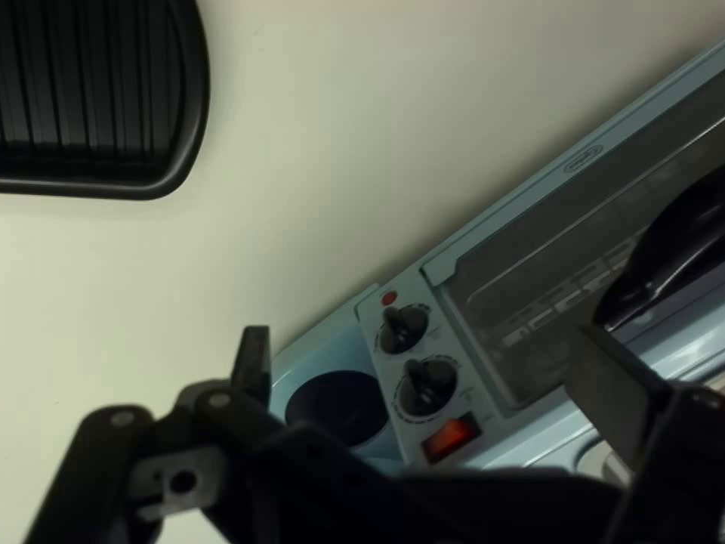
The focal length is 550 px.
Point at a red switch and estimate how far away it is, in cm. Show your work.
Position in the image: (452, 438)
Opposite edges: (425, 454), (472, 421)
Apparent span = √((472 − 425)² + (454 − 421)²) = 57 px
Real span ≈ 2.8 cm
Depth = focal length × real span ÷ apparent span = 550 × 2.8 ÷ 57 = 27.0 cm
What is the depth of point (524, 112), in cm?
37.5
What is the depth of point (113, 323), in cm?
42.9
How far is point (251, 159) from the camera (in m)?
0.375
